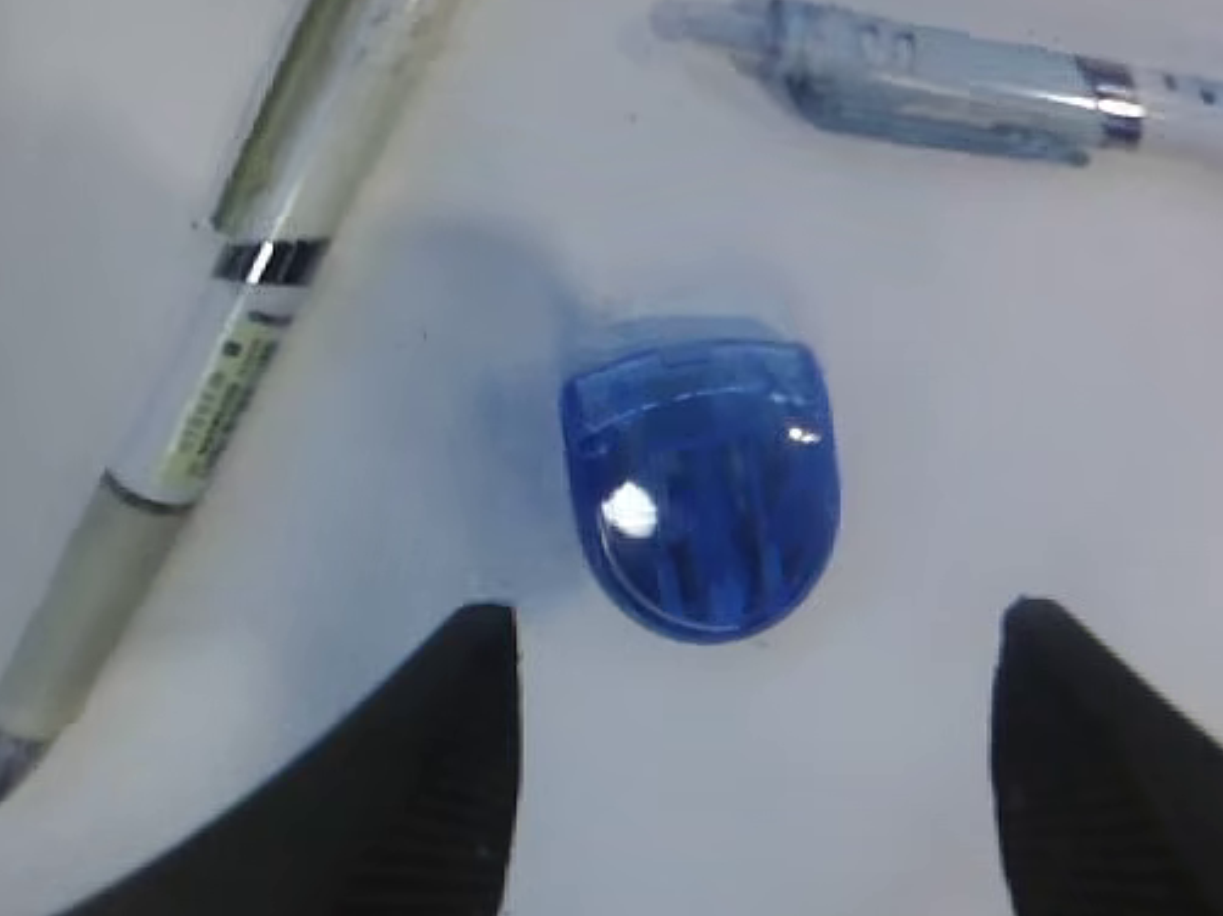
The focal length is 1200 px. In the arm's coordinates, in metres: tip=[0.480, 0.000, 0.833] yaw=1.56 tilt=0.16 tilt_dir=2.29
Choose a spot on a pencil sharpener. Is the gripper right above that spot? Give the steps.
Pencil sharpener: pixel (700, 473)
Where the gripper would land: (718, 527)
Gap right in the image ≈ -0.002 m
Gap up in the image ≈ 0.007 m
Image right, in the arm's axes = (cos(yaw), sin(yaw)) = (cos(1.56), sin(1.56)) = (0.011, 1.000)
Image up, in the arm's axes = (-sin(yaw), cos(yaw)) = (-1.000, 0.011)
Move = gap right · image right + gap up · image up = -0.002 · (0.011, 1.000) + 0.007 · (-1.000, 0.011) = (-0.007, -0.002) m
New position = tip + move = (0.480, 0.000) + (-0.007, -0.002) = (0.473, -0.002) m
Distance to move = √((-0.007)² + (-0.002)²) = 0.007 m
Lined up (within 0.02 m)? 0.007 < 0.02, so yes
